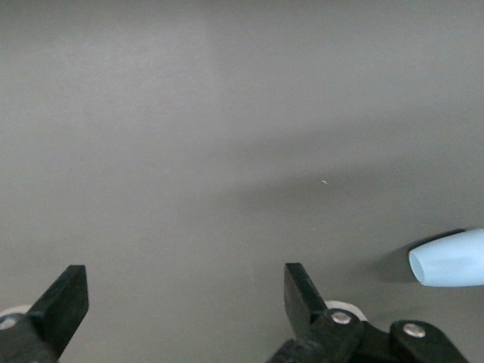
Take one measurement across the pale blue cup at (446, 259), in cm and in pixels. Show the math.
Physical size: about 7.4 cm
Edges: (446, 237), (446, 286)
Size in the image = 286 - 237 = 49 px
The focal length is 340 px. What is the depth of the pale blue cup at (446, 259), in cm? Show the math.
Depth = focal length * physical size / size in the image = 340 * 7.4 / 49 = 51.3 cm
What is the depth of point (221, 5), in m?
0.47
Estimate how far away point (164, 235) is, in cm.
53.4
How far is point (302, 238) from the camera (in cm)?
53.5
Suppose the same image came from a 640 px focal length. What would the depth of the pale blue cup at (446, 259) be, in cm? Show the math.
Depth = focal length * physical size / size in the image = 640 * 7.4 / 49 = 96.7 cm
